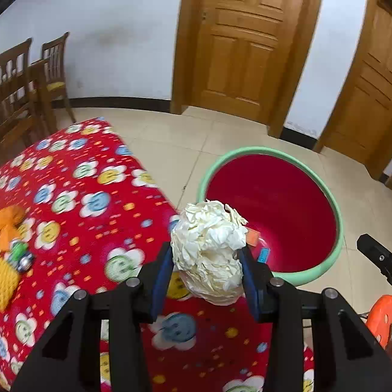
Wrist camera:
The segment joining the red smiley-flower cloth at (90, 211) and the surface at (145, 53) has a length of 158.9 cm.
Between the surface at (219, 231) and the surface at (106, 89), the lens is nearest to the surface at (219, 231).
When the surface at (358, 275) and the red smiley-flower cloth at (90, 211) are compared by camera distance, the farther is the surface at (358, 275).
The surface at (243, 345) and the surface at (106, 89) are 204.7 cm apart.
The surface at (302, 308) lies at a distance from the surface at (219, 231) of about 5.8 cm.
Looking at the surface at (145, 53) and the surface at (146, 84), the camera sits closer to the surface at (145, 53).
From the lens, the surface at (243, 345) is about 11.1 cm away.
